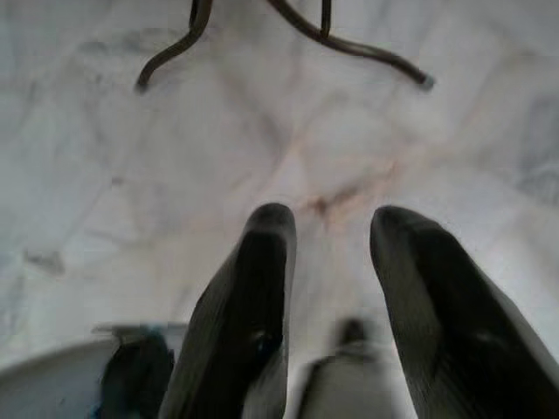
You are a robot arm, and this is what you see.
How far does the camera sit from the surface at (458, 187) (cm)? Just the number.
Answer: 65.2
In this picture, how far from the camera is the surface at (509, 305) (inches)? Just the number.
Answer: 3.1
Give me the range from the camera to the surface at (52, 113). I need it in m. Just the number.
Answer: 0.900
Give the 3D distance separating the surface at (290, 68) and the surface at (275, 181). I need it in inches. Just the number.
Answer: 10.9
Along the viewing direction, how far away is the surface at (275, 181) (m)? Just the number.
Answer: 0.744
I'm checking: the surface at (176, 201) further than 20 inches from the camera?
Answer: Yes
